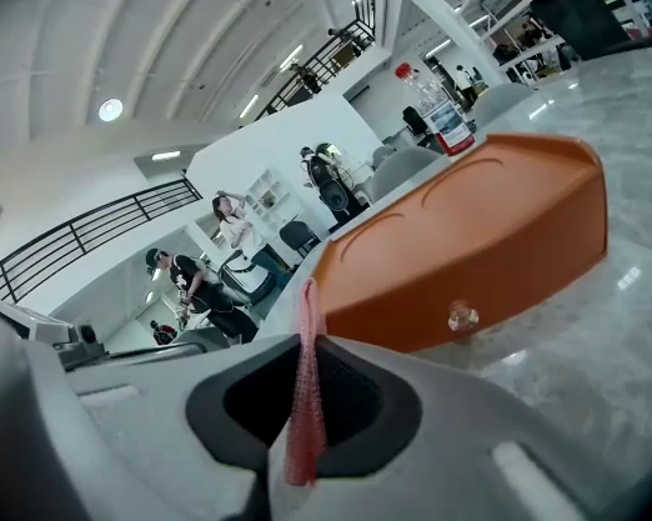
Operator: Tell me the distance from the camera to the spot at (255, 179). Report lengths in meters.
Robot: From where the picture was taken, the spot at (255, 179) is about 3.50 m away.
Operator: Quick one: depth of the spot at (409, 119) (meters)?
Robot: Along the camera's viewing axis, the spot at (409, 119) is 3.67 m out.
Operator: Where along the depth axis is the spot at (350, 121), counting from the camera (meters)?
Robot: In this image, the depth of the spot at (350, 121) is roughly 2.73 m.
Operator: What distance separates the spot at (421, 306) from the camera (meters)?
Robot: The photo places the spot at (421, 306) at a depth of 0.12 m.
